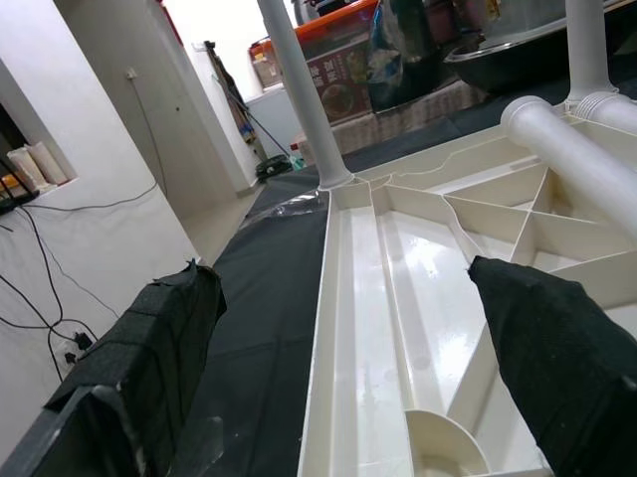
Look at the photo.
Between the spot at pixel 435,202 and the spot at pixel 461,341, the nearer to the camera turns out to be the spot at pixel 461,341.
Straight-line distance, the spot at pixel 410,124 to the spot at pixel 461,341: 0.933 meters.
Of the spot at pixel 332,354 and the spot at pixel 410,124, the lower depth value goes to the spot at pixel 332,354.
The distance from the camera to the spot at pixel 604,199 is 0.273 meters.
